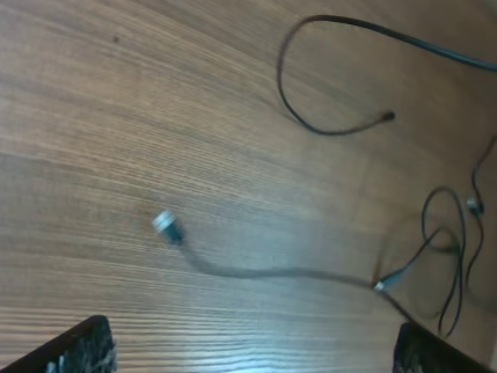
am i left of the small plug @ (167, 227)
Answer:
no
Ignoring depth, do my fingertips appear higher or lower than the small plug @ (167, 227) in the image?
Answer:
lower
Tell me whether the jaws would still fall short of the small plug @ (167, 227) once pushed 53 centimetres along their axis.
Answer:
no
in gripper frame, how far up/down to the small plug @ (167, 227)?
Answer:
down 11.1 centimetres
